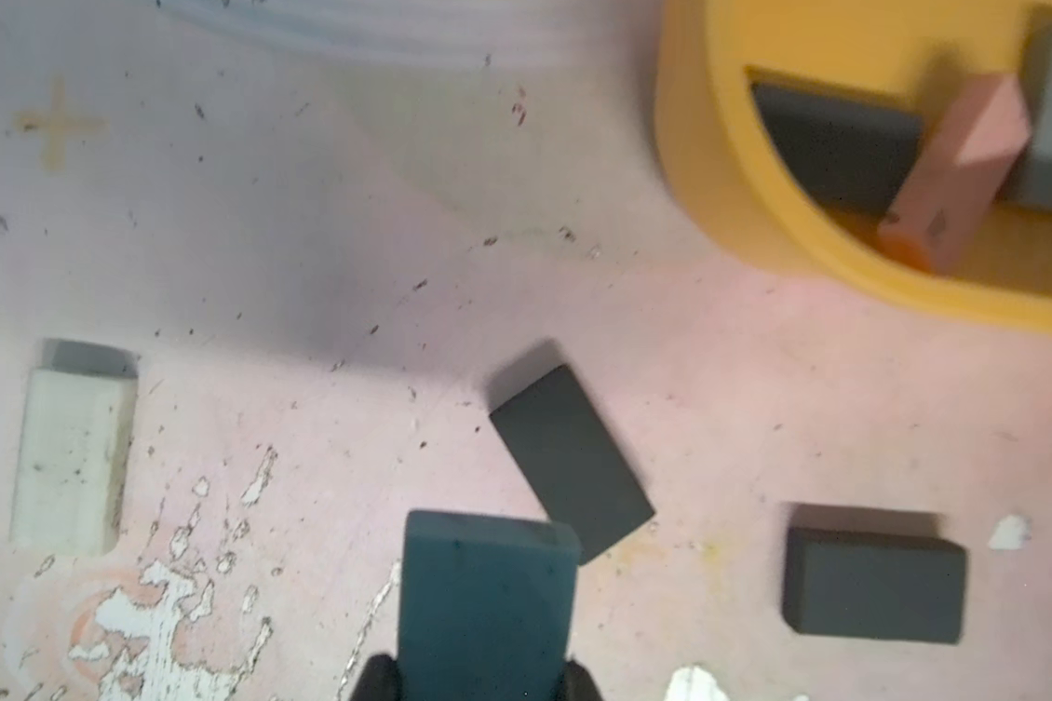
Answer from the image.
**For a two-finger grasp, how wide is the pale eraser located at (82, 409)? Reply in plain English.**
From the image, the width of the pale eraser located at (82, 409) is estimated at 2.7 cm.

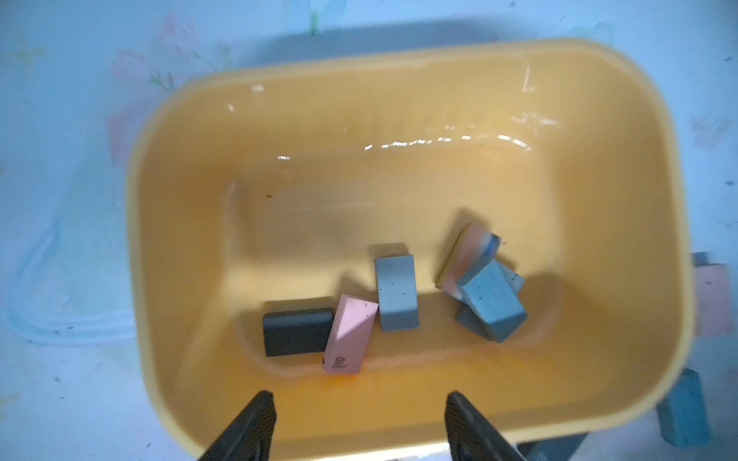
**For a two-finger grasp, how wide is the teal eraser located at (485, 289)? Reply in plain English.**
From the image, the width of the teal eraser located at (485, 289) is estimated at 2.6 cm.

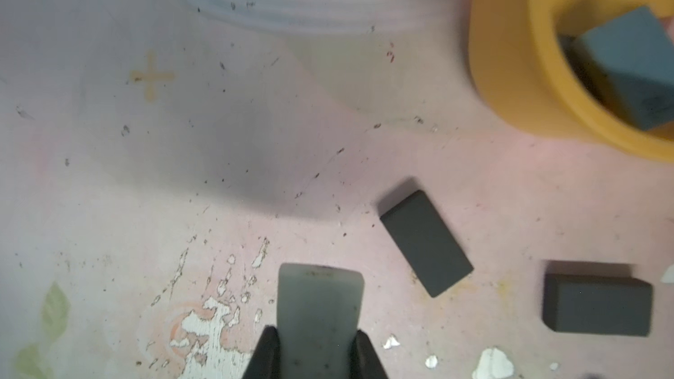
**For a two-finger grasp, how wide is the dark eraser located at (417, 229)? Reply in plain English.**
From the image, the width of the dark eraser located at (417, 229) is estimated at 2.5 cm.

